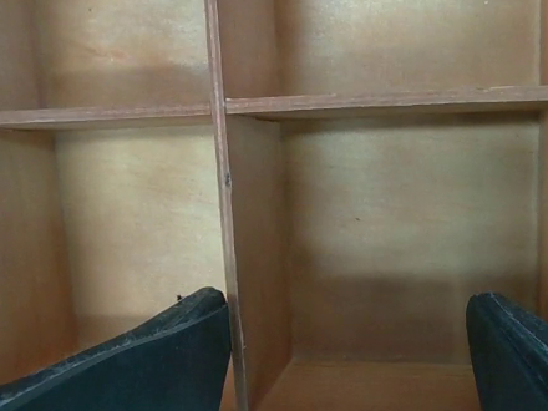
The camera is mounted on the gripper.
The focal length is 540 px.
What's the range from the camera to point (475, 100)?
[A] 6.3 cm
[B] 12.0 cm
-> [B] 12.0 cm
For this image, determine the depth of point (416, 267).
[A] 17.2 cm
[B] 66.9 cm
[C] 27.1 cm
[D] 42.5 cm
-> [A] 17.2 cm
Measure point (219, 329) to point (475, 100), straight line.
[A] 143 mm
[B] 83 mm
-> [B] 83 mm
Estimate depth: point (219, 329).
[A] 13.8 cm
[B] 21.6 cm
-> [A] 13.8 cm
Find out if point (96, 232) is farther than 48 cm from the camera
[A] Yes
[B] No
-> [B] No
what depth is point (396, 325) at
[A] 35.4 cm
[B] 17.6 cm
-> [B] 17.6 cm
